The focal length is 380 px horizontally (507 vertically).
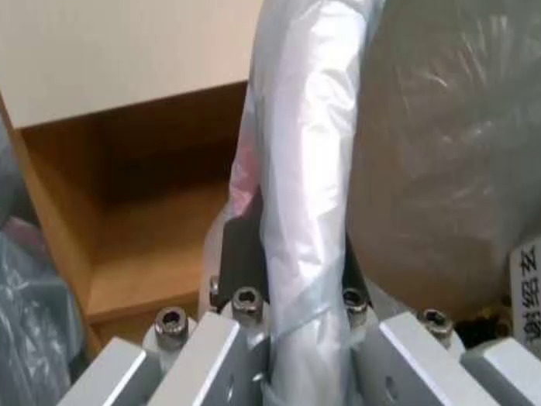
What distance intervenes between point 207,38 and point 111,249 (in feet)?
1.03

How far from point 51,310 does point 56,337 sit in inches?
0.94

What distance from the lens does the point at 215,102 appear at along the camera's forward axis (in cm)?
70.1

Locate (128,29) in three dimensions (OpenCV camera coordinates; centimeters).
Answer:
(-12.3, -11.3, 31.9)

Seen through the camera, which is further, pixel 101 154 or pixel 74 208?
pixel 101 154

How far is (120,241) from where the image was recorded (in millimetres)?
551

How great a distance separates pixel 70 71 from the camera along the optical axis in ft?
1.06

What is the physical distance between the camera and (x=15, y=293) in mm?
380

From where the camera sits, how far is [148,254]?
53.3 cm

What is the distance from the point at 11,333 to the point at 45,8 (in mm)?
240

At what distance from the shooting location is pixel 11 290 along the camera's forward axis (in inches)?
14.86

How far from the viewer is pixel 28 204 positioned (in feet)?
1.68

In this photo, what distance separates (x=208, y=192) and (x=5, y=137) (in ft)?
0.96

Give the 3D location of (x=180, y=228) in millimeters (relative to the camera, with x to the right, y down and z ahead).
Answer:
(-137, 29, 570)

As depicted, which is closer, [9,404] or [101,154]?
[9,404]

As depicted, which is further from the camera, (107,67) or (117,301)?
(117,301)

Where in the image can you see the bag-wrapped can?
(311, 116)

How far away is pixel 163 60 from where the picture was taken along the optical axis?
338 mm
